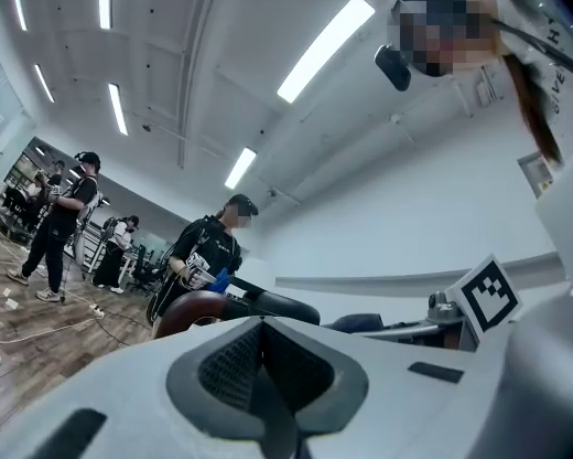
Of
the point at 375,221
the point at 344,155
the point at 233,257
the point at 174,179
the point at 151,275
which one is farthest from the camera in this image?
the point at 174,179

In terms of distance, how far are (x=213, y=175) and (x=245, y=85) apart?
8.709ft

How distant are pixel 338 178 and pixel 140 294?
5116 mm

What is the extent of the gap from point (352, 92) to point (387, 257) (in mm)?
2213

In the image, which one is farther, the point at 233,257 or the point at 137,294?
the point at 137,294

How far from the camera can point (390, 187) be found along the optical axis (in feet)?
6.912

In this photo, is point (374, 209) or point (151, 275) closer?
point (374, 209)

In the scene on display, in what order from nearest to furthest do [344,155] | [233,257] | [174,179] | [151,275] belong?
[233,257] < [344,155] < [151,275] < [174,179]

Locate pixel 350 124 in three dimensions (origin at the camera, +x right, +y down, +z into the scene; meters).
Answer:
(1.052, -1.647, 2.356)

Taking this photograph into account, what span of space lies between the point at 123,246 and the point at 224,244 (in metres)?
2.843

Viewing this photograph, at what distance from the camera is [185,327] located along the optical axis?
0.343 feet

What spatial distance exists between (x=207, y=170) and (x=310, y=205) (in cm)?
286.4

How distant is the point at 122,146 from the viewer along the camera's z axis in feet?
10.559

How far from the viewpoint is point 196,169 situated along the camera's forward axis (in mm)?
4070

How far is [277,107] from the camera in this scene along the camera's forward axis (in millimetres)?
2369

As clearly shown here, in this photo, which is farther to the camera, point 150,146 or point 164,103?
point 150,146

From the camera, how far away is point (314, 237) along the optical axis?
9.583 ft

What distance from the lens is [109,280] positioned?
2034mm

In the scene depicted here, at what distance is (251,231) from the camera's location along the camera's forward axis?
4888 millimetres

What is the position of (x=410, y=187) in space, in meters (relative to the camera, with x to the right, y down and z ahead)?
(1.545, -0.525, 1.844)

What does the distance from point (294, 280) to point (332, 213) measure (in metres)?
1.316

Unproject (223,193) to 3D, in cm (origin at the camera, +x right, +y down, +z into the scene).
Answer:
(-189.0, -110.3, 471.5)

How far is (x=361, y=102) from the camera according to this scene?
2.006m
